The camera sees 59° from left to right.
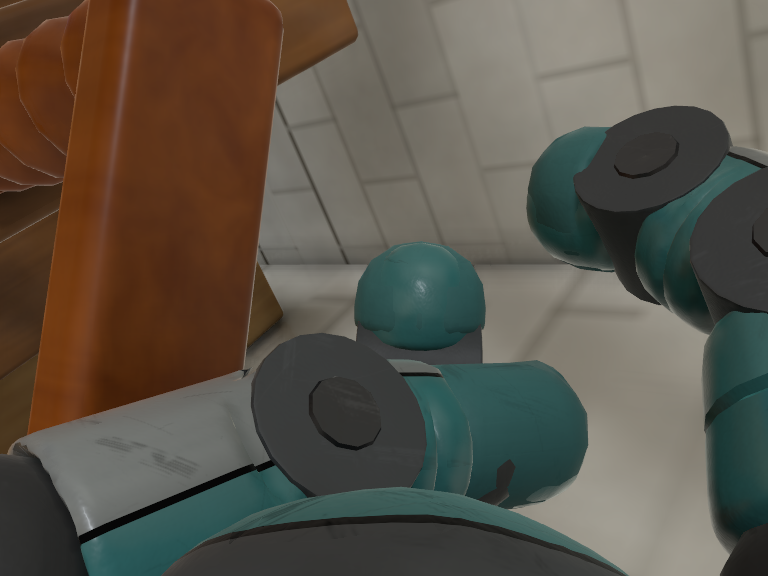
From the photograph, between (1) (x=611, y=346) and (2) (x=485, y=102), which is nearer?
(1) (x=611, y=346)

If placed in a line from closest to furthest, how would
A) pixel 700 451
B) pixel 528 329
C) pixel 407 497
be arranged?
pixel 407 497 → pixel 700 451 → pixel 528 329

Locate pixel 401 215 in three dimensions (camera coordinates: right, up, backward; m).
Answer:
(0.018, 0.076, -0.713)

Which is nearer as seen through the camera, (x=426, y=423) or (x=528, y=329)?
(x=426, y=423)

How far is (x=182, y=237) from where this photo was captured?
135 mm

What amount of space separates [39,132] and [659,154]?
5.39 inches

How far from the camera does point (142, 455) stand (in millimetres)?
64

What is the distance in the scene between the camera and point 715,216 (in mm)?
80

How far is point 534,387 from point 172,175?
0.080 m

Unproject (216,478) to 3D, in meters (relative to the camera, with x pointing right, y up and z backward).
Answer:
(-0.016, -0.018, -0.066)

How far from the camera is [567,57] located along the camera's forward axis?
51.6 cm

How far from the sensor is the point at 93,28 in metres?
0.132

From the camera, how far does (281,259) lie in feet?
2.904

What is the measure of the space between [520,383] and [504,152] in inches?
20.48

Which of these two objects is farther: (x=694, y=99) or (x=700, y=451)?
(x=694, y=99)

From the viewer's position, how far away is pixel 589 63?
1.668 ft

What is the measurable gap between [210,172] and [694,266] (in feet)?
0.317

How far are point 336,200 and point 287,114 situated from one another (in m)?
0.106

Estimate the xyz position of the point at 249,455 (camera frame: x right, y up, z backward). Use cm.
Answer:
(-1.4, -1.8, -7.1)

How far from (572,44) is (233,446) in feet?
1.659

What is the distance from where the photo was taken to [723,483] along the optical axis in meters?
0.065

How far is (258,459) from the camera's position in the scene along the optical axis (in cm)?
7.2

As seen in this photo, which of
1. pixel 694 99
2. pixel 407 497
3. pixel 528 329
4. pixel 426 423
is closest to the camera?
pixel 407 497
